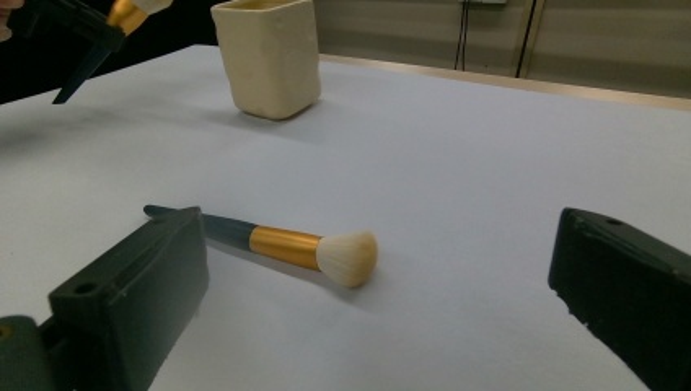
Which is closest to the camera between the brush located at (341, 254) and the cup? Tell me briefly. The brush is nearer.
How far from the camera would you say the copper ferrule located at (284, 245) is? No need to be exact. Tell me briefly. Maybe 20cm.
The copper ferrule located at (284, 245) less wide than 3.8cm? yes
